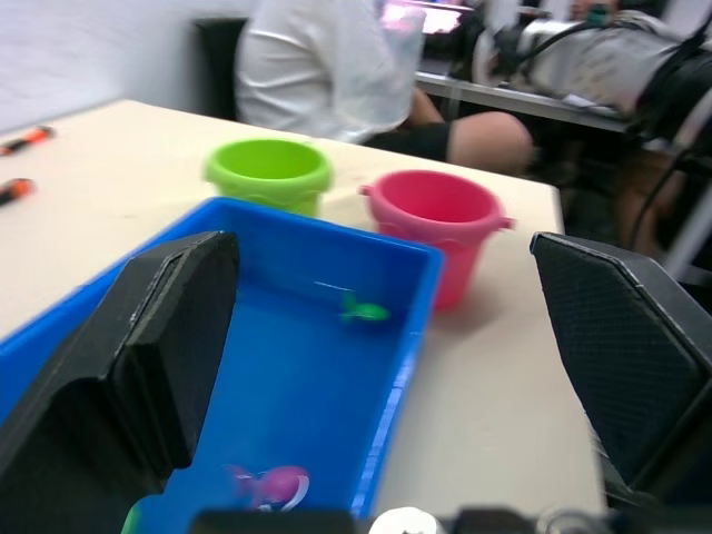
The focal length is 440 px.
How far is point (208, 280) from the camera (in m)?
0.08
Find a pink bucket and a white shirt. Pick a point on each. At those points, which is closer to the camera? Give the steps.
Pink bucket: pixel (441, 210), depth ~ 40.4 cm
White shirt: pixel (293, 41), depth ~ 84.9 cm
Compare the depths: 40.4 < 84.9
Answer: pink bucket
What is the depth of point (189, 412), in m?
0.07
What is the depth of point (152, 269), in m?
0.07
